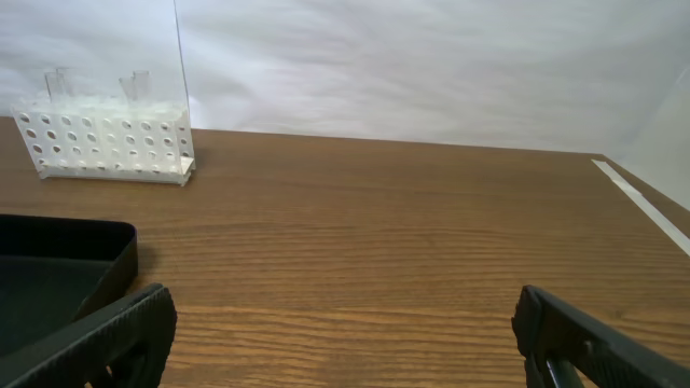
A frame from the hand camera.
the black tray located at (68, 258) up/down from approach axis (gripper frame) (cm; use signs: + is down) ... 14
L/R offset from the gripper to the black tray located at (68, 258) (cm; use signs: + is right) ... -27
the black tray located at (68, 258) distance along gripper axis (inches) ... 8
